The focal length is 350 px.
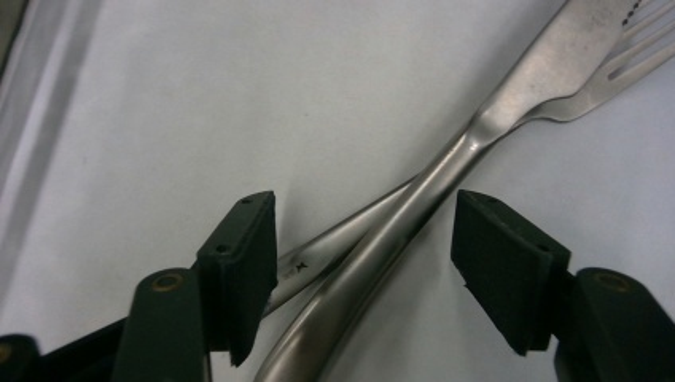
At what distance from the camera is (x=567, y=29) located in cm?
10.6

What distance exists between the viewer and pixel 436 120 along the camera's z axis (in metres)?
0.121

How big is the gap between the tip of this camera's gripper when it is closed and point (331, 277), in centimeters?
2.4

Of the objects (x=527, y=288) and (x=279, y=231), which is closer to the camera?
(x=527, y=288)

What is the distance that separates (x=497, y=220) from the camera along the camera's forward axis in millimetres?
77

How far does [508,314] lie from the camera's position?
7.4 cm

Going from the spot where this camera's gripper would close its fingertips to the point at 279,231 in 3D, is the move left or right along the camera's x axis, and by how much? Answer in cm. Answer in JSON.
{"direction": "left", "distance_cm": 2.9}

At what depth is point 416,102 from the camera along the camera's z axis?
12.1cm

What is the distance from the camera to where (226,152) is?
0.396 feet

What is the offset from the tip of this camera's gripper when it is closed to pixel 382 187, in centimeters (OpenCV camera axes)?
(0.6, -0.9, 0.5)

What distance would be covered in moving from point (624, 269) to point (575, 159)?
0.040m

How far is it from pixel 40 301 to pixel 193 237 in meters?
0.056

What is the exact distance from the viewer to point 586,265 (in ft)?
0.374

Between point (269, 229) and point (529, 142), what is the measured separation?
0.093 meters

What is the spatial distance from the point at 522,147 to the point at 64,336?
0.551ft

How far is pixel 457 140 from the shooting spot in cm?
10.8

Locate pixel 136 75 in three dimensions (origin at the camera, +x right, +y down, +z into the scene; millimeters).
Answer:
(-73, -42, 124)

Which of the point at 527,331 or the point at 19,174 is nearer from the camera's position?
the point at 527,331

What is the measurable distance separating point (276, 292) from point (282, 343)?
0.017 meters

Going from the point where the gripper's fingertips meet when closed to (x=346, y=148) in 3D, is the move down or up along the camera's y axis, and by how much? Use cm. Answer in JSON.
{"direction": "up", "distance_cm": 2.2}

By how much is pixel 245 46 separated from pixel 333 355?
0.111 metres

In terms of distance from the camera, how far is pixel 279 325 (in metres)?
0.114

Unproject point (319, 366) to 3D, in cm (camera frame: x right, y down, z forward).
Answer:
(-0.6, 5.6, 10.9)

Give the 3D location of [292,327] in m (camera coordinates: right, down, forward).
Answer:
(-0.015, 0.044, 0.112)

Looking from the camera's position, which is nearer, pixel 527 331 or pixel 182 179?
pixel 527 331
